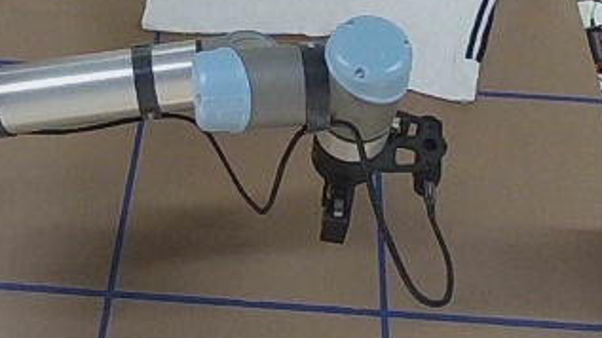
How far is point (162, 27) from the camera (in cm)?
130.7
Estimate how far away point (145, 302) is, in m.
1.02
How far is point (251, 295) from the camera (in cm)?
102.1
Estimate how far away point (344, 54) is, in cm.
59.5
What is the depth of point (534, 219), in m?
1.09
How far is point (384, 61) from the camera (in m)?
0.59
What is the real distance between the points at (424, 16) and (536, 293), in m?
0.54
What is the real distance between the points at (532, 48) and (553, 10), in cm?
11.0
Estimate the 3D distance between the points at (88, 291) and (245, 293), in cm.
23.0
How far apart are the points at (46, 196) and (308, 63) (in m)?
0.65
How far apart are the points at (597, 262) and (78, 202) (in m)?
0.80
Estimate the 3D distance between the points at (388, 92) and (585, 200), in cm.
68.2
